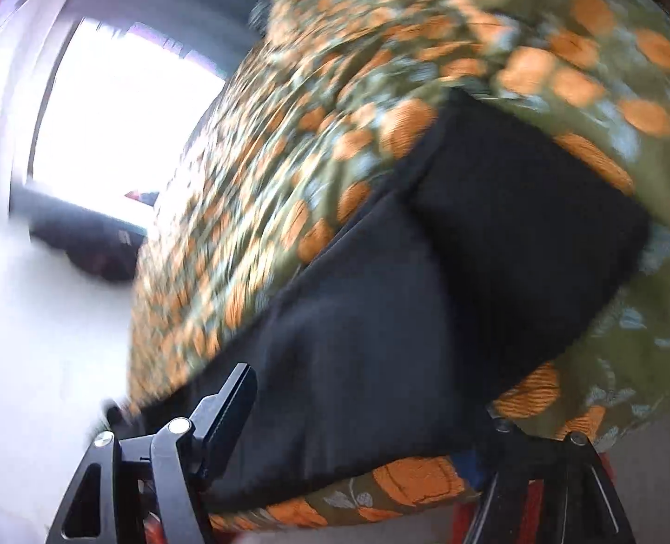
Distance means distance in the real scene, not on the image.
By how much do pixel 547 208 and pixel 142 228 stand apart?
3359mm

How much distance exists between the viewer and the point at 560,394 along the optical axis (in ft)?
0.26

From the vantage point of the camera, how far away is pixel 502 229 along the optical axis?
10.1 centimetres

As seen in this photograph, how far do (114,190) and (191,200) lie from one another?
328.3 centimetres

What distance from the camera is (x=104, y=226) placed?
219.0 cm

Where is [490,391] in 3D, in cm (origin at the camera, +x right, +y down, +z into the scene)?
(6.6, 4.9, 10.0)

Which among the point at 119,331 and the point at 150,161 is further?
the point at 150,161

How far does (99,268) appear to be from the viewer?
200.4cm

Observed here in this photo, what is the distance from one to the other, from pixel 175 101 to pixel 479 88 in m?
2.93

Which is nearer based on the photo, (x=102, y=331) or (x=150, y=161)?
(x=102, y=331)

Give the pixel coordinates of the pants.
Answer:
(427, 299)

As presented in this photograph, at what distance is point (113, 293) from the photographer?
2.27 m

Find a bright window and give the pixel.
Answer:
[115, 113]

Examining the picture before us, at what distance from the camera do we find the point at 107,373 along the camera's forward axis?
69.23 inches

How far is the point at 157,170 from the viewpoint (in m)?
2.73

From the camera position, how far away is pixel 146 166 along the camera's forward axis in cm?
261.8

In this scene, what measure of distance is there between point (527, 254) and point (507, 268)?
11 millimetres

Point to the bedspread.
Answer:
(288, 169)

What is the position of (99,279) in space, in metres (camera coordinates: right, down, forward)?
(-2.429, 0.023, 2.212)

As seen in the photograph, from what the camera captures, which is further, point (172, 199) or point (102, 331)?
point (102, 331)
